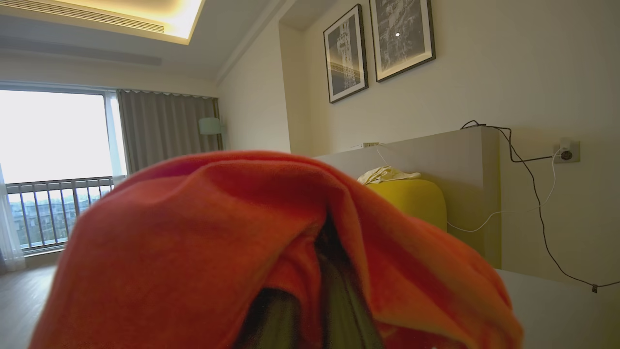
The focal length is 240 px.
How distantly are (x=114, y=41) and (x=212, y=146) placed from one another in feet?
5.061

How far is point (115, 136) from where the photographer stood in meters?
2.831

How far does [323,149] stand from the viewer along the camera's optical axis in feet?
6.854

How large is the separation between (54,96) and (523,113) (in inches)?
159.45

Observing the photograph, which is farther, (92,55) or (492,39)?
(92,55)

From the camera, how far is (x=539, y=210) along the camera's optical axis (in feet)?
3.135

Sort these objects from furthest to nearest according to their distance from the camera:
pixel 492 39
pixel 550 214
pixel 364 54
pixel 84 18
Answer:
pixel 84 18 → pixel 364 54 → pixel 492 39 → pixel 550 214

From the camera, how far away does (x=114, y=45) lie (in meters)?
2.399

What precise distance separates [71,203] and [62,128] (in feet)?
2.753

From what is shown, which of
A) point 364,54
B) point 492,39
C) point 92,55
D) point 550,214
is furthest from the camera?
point 92,55

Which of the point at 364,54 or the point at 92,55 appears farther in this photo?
the point at 92,55

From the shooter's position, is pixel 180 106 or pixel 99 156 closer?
pixel 99 156

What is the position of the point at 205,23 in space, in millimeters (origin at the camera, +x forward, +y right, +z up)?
(2230, -982, 1418)

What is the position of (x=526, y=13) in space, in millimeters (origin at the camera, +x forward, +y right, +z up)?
(960, 920, 679)

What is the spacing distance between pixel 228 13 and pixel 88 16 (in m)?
1.299

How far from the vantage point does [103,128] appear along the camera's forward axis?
9.081 ft

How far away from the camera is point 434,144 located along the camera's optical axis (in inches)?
42.42

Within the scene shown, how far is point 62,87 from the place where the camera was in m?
2.508

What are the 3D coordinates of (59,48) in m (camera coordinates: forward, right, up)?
(2.310, -2.560, 1.292)

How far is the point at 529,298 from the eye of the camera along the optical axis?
0.591 m

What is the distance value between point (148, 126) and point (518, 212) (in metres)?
3.549

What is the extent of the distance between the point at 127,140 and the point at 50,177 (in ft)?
2.778

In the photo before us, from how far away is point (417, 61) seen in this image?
4.491 feet
